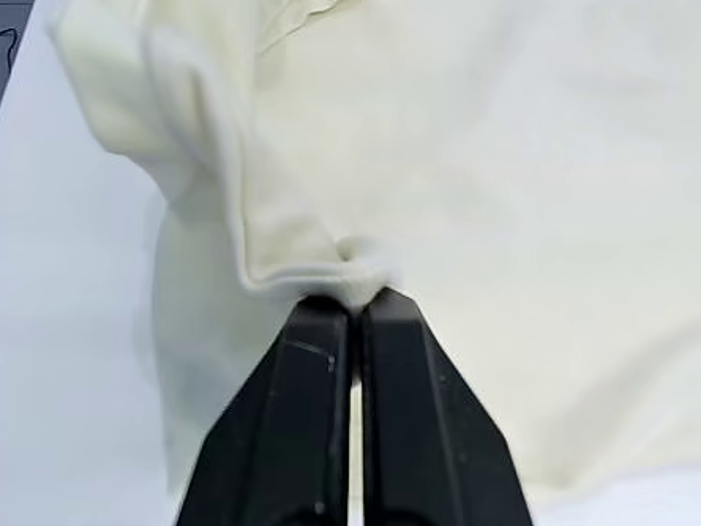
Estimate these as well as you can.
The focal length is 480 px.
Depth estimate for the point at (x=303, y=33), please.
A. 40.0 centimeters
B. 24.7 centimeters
B.
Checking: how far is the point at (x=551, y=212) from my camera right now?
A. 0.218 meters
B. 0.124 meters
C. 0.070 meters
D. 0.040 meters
A.
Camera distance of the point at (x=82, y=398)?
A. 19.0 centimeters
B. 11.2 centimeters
A.
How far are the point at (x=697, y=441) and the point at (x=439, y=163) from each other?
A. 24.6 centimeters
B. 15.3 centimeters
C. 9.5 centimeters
B.
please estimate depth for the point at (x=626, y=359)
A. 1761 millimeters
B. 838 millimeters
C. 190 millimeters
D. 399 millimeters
C.
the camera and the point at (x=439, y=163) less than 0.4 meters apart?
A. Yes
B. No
A.
